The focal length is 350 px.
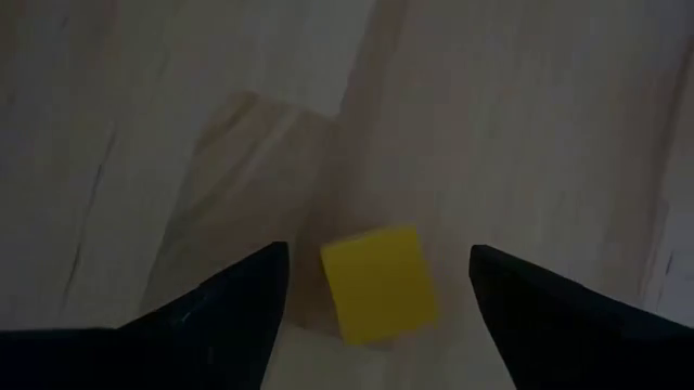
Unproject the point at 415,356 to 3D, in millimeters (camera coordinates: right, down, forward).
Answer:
(24, 59, 131)

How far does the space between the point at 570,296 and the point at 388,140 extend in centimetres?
8.4

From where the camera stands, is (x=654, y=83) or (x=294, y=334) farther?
(x=654, y=83)

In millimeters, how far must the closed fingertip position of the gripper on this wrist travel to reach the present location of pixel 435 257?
34

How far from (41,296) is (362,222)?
0.377 feet

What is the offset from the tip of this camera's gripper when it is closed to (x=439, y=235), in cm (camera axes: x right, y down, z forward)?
(2.4, -0.4, 2.7)

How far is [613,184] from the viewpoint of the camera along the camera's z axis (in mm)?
145

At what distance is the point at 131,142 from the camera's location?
0.422 ft

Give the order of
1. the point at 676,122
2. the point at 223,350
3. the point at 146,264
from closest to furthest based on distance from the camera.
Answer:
the point at 223,350 < the point at 146,264 < the point at 676,122

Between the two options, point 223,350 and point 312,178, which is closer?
point 223,350

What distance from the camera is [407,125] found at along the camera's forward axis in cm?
13.9

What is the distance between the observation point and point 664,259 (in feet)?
0.472

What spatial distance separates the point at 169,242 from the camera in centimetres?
12.7

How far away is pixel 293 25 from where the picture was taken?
13.8 centimetres

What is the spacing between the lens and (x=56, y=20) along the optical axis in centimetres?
13.0

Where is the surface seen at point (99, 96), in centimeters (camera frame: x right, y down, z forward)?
(-9.2, -3.7, 12.9)

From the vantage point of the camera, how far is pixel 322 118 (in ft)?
0.445

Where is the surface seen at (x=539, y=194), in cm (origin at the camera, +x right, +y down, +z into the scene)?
(7.6, -0.1, 14.1)

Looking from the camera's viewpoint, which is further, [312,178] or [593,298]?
[312,178]

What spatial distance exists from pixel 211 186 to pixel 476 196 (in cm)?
10.1

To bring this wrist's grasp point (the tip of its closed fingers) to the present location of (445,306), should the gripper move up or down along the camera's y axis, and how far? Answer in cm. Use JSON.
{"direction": "down", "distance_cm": 2.3}

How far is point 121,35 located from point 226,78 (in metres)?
0.042

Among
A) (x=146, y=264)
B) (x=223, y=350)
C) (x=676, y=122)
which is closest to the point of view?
(x=223, y=350)

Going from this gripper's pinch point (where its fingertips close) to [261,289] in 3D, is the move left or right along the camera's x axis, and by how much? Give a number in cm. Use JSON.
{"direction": "left", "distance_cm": 3.1}

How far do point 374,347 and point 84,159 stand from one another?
0.126m

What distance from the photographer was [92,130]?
5.02 inches

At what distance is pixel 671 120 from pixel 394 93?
0.120 meters
